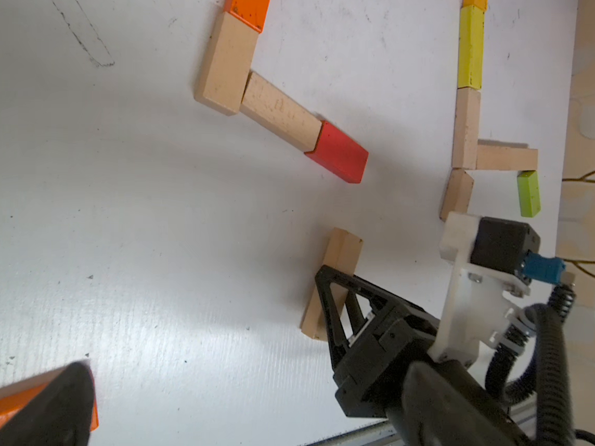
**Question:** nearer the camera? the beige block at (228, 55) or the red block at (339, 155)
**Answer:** The beige block is closer.

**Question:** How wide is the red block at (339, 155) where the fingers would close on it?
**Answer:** My estimate is 3.3 centimetres.

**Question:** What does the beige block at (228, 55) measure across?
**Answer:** Just about 3.2 centimetres.

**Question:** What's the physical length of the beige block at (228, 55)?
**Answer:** It's 6.1 centimetres long.

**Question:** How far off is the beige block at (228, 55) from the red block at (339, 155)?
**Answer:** ~12.1 centimetres

